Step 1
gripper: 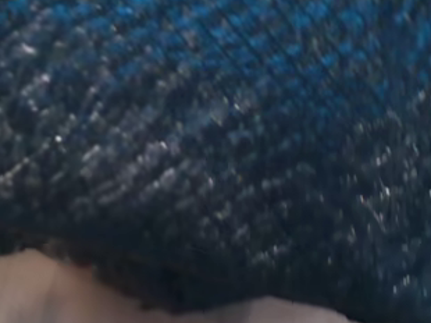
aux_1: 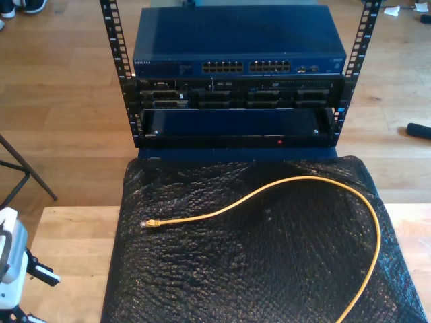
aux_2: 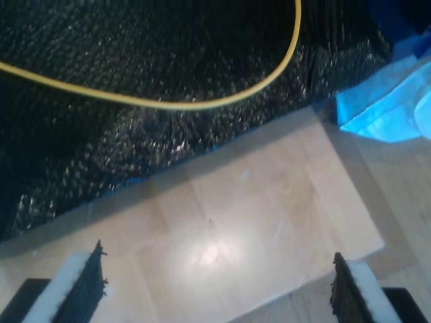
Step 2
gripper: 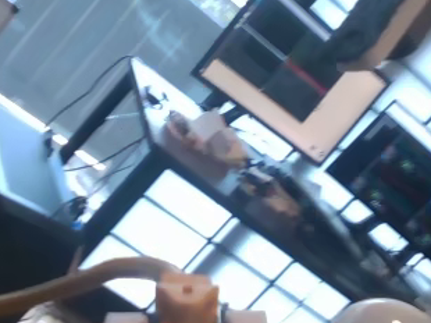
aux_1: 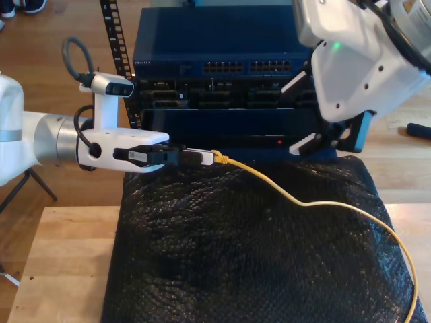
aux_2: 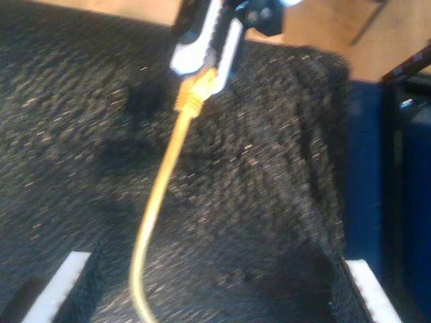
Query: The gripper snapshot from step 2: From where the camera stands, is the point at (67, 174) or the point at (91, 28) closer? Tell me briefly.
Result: The point at (67, 174), by the look of it.
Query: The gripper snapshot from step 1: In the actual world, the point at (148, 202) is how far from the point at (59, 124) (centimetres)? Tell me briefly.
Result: 3 cm
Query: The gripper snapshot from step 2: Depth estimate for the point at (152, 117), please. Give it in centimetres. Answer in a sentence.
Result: It's 218 cm away.
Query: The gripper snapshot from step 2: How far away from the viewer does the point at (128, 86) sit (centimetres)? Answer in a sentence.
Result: That's 249 cm.
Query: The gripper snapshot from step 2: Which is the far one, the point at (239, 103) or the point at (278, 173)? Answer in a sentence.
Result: The more distant is the point at (278, 173).
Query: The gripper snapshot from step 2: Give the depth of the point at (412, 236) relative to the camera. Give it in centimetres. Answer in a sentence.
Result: It's about 254 cm away.
